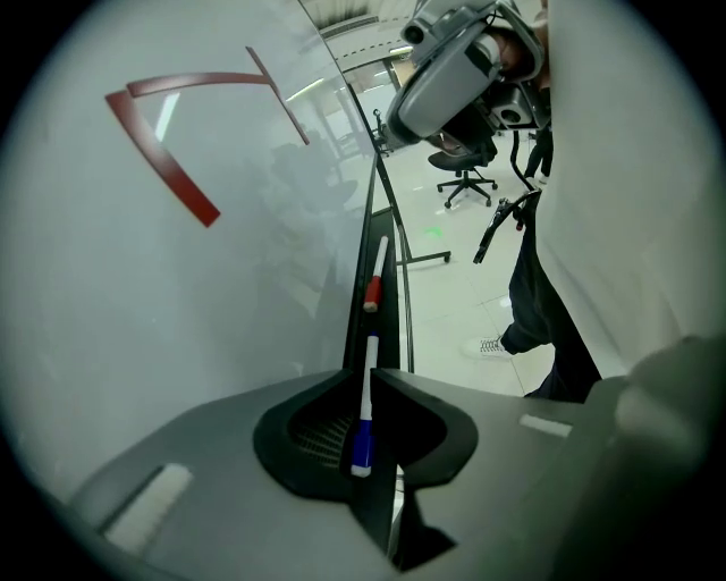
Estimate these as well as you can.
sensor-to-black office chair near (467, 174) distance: 143 cm
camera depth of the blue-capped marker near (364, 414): 12 cm
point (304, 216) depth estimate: 12 cm
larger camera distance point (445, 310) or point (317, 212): Point (445, 310)
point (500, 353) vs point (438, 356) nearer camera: Point (500, 353)
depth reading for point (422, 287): 116 cm
